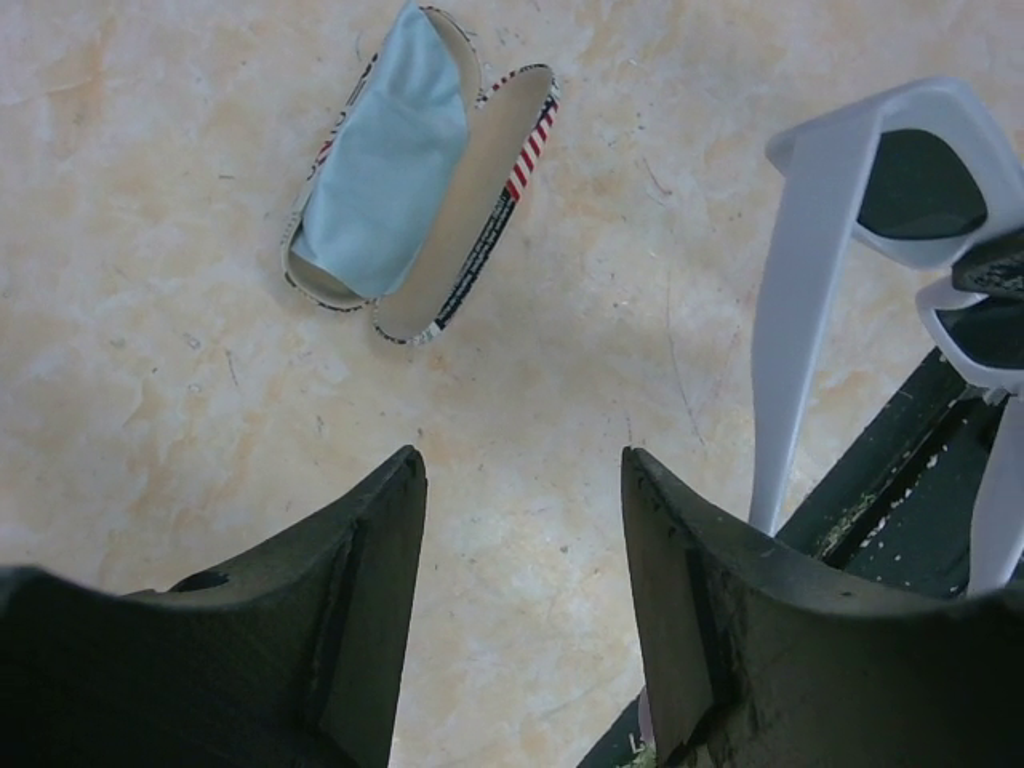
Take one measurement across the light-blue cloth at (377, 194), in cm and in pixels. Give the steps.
Actual size ≈ 12.9 cm
Edges: (339, 279), (446, 44)
Size in the image = sqrt((446 - 339)^2 + (279 - 44)^2) = 258 px
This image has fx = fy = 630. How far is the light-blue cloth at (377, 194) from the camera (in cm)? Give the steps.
Distance = focal length * actual size / size in the image = 630 * 12.9 / 258 = 31.5 cm
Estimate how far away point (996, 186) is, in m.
0.147
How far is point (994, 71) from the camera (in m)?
0.380
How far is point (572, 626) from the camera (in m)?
0.344
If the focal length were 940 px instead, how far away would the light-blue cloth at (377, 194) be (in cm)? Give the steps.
Distance = focal length * actual size / size in the image = 940 * 12.9 / 258 = 47.0 cm
